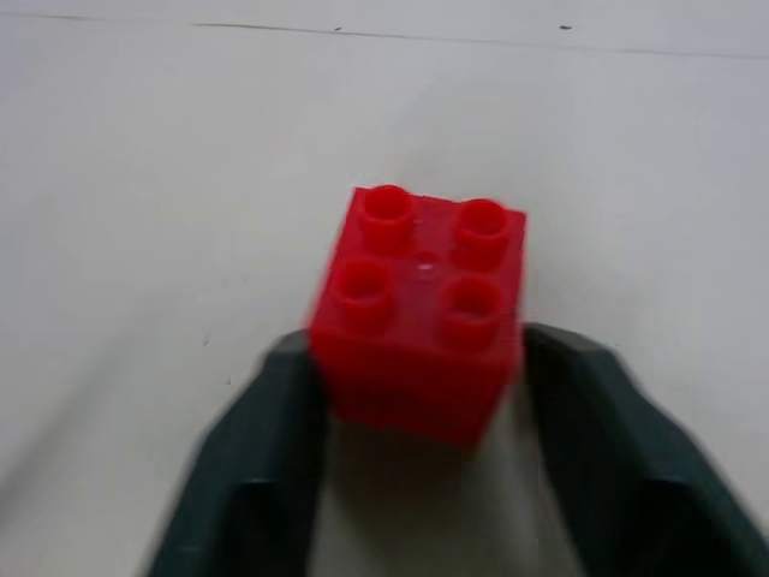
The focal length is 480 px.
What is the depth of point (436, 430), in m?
0.09
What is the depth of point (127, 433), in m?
0.09
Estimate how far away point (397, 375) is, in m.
0.08
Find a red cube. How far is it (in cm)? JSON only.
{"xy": [422, 311], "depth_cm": 7.5}
